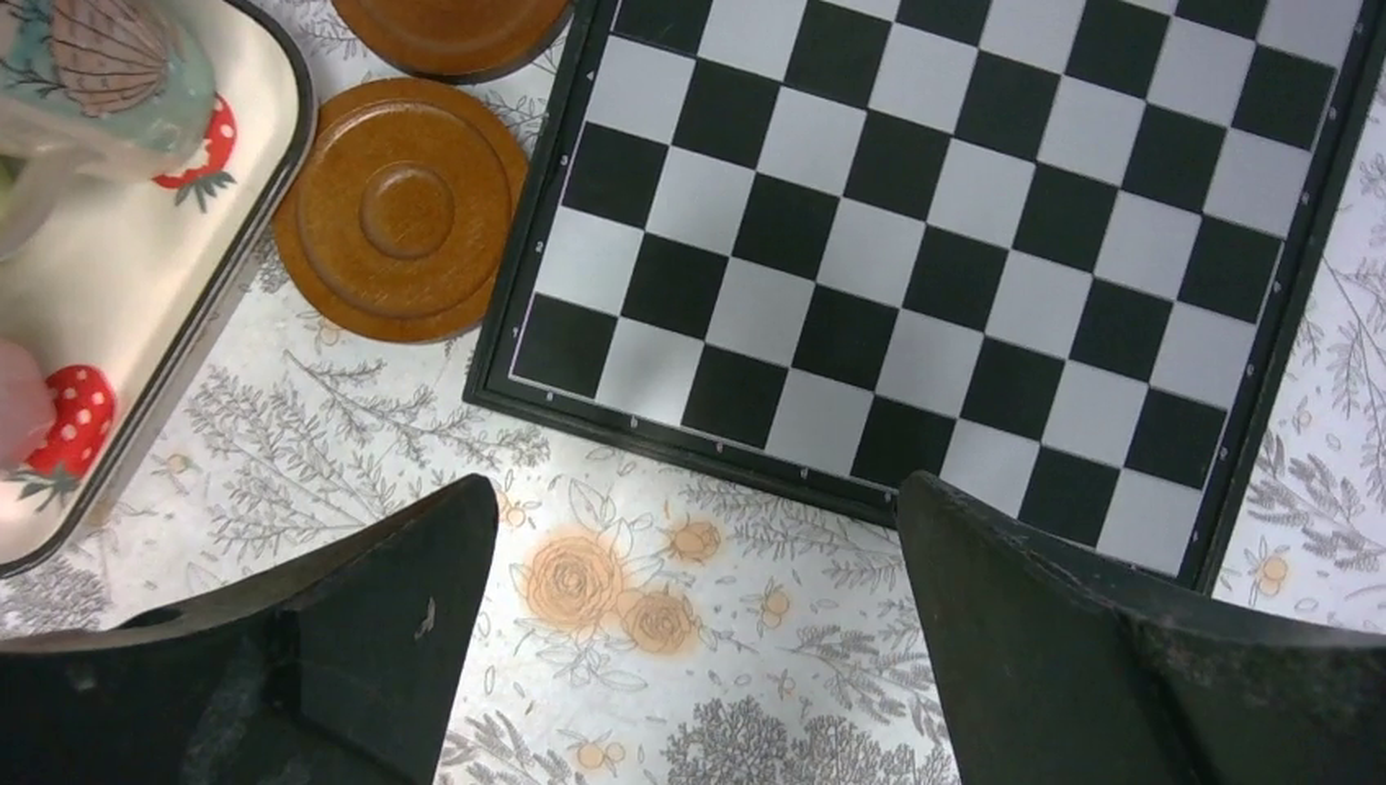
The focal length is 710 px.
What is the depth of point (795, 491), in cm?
28.7
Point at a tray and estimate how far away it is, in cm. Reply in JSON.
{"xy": [123, 287], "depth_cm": 30.1}
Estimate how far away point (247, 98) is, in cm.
29.7
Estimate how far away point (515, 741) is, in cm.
31.0
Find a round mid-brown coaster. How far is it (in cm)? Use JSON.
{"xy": [396, 211], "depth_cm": 29.4}
